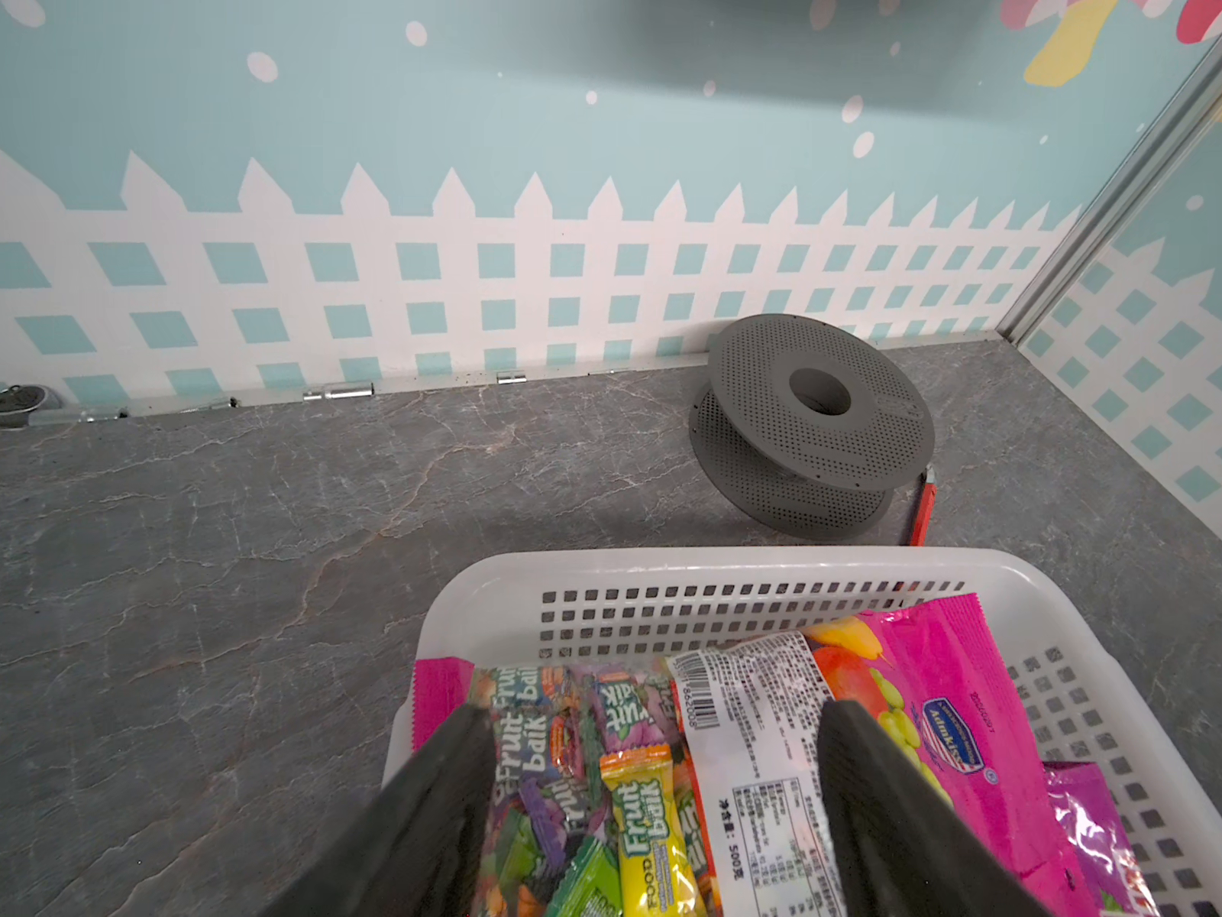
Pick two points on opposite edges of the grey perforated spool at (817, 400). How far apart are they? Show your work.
True size ≈ 19.3 cm
Edges: (712, 351), (930, 454)
Size in pixels = √((930 − 712)² + (454 − 351)²) = 241 px
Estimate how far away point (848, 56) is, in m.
0.41
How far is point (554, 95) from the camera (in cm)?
36.4
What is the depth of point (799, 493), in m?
0.45
